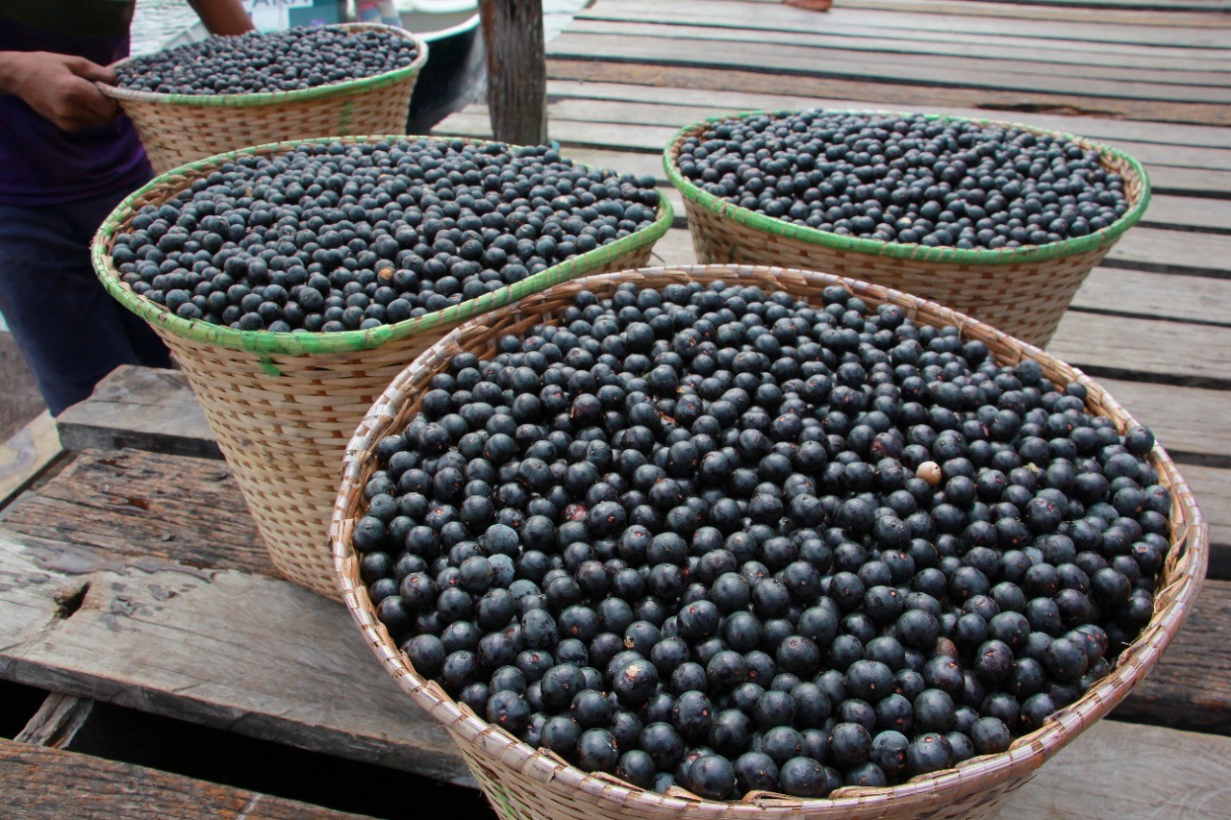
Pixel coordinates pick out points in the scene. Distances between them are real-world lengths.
**Question:** Point x=362, y=475 to point x=829, y=661, how far?
**Answer:** 0.265 m

**Question:** How long would a straight line from the large woven basket at x=308, y=378 to the basket filled with açaí berries at x=756, y=548 be?
**Answer:** 0.293 m

**Question:** Estimate how far from the lens the large woven basket at x=308, y=378 is.
**Answer:** 0.608 m

**Question:** is the camera less than 0.32 m away from the green plastic rim at x=346, y=336
Return a boolean.
**Answer:** false

**Question:** If you measured straight from the green plastic rim at x=346, y=336 to point x=292, y=614 with a ruler, what would you get?
**Answer:** 0.218 m

**Question:** camera to the basket filled with açaí berries at x=756, y=548 distance pls
**Answer:** 0.497 m

**Question:** I'm checking: point x=328, y=618 further than 0.9 m from the camera? Return a boolean.
**Answer:** false

